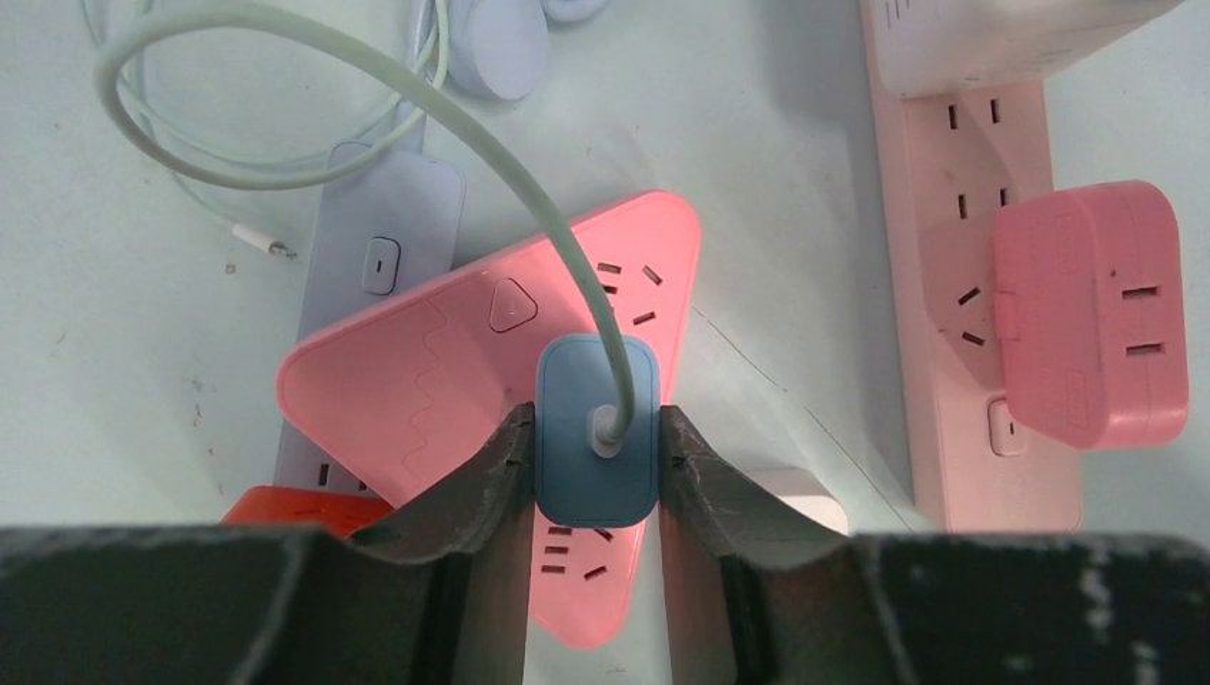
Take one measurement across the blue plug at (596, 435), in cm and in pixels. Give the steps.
Actual size ≈ 4.2 cm
Opposite edges: (595, 528), (599, 337)
Size in pixels = sqrt((599 - 595)^2 + (528 - 337)^2) = 191 px
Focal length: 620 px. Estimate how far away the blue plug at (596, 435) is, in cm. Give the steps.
Depth = focal length * actual size / size in pixels = 620 * 4.2 / 191 = 13.6 cm
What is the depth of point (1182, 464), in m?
0.218
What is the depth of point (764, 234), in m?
0.222
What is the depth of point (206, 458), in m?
0.238
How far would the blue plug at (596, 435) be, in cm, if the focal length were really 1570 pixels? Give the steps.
Depth = focal length * actual size / size in pixels = 1570 * 4.2 / 191 = 34.5 cm
